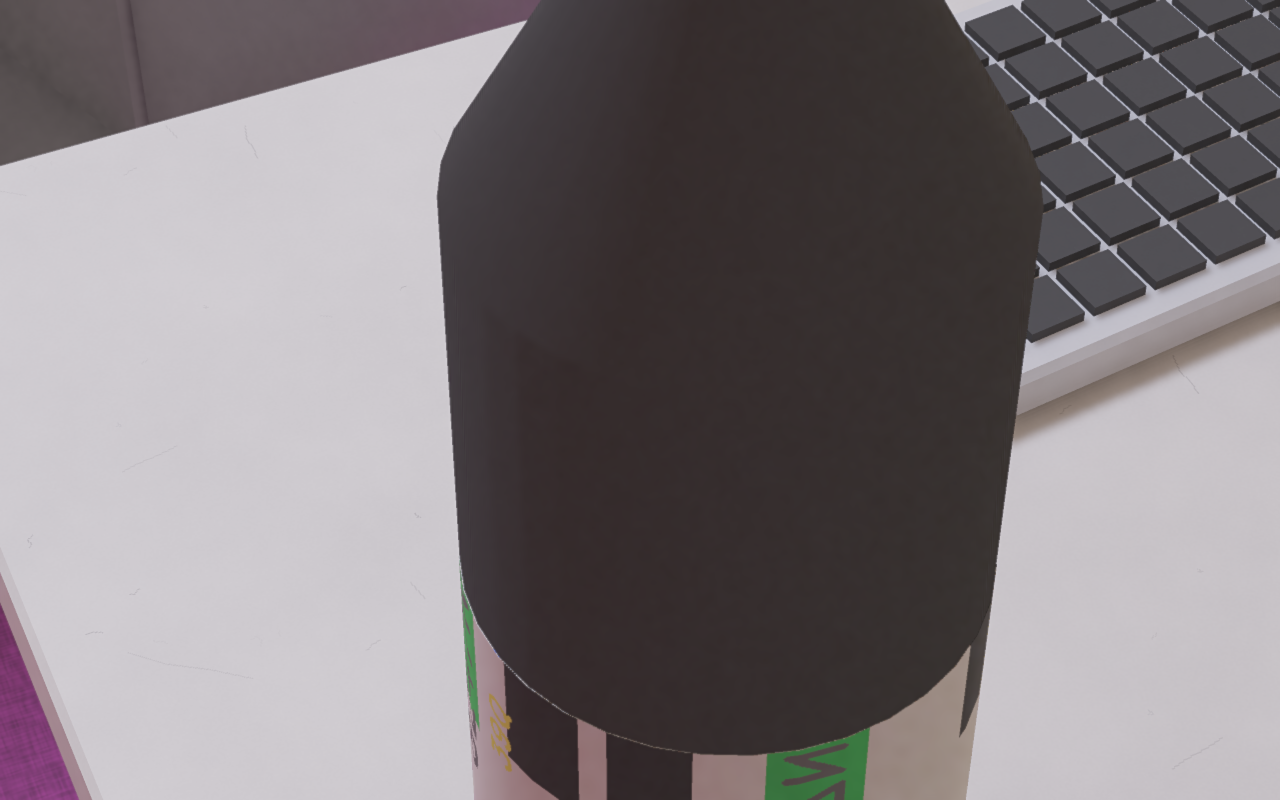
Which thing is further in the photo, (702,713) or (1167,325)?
(1167,325)

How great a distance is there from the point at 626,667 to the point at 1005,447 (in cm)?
6.6

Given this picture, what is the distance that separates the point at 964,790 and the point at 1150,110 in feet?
1.06

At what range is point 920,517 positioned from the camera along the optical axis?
420 millimetres

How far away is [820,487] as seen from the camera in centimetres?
40.5

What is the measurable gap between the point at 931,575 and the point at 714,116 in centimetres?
8.9

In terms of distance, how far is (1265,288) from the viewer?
73.5 centimetres

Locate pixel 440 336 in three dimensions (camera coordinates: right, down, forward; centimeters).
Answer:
(-5.1, -1.6, 73.6)

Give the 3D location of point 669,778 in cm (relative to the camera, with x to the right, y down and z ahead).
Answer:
(0.5, 5.9, 45.1)

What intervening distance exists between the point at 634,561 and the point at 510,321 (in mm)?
42

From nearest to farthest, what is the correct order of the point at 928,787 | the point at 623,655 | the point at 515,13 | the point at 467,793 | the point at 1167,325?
the point at 623,655, the point at 928,787, the point at 467,793, the point at 1167,325, the point at 515,13

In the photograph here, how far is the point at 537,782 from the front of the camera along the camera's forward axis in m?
0.47

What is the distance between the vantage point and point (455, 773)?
637 millimetres

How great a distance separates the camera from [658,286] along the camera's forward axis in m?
0.39

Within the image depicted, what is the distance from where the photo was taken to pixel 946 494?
421 millimetres

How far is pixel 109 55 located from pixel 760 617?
49.94 inches

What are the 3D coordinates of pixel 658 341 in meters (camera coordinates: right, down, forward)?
(0.002, -0.008, 0.390)

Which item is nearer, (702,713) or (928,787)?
(702,713)

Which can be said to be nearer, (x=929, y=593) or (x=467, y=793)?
(x=929, y=593)

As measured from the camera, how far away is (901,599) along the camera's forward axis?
0.43 m

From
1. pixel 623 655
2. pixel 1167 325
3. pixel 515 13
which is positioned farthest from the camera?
pixel 515 13

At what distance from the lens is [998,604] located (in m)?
0.67

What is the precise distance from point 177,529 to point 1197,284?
0.853 feet
